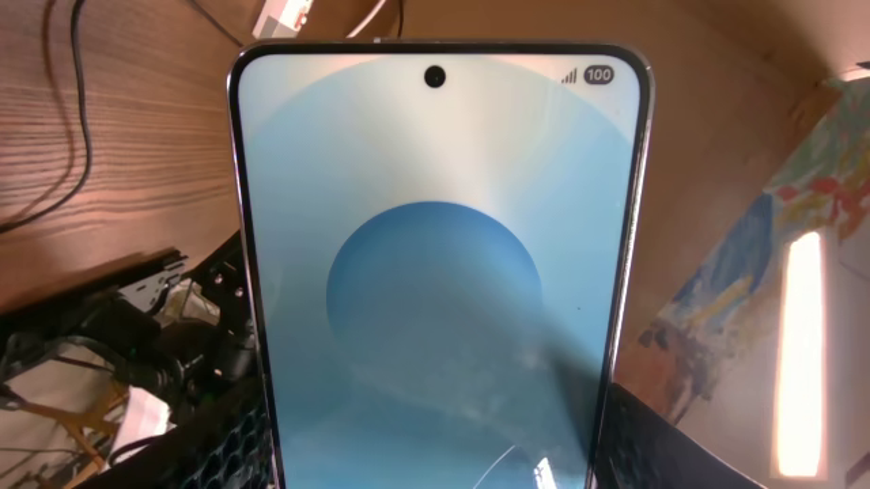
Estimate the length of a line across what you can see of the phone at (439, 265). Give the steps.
Physical span ≈ 7.1 cm
Edge pixels: (248, 265), (627, 265)
Apparent span = 627 − 248 = 379 px
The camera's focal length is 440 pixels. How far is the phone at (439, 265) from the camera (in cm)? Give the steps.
Distance from the camera = focal length × physical span / apparent span = 440 × 7.1 / 379 = 8.2 cm
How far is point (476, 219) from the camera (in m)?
0.08
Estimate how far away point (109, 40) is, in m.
0.35
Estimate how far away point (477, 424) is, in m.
0.09
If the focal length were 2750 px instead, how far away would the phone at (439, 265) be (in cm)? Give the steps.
Distance from the camera = focal length × physical span / apparent span = 2750 × 7.1 / 379 = 51.5 cm
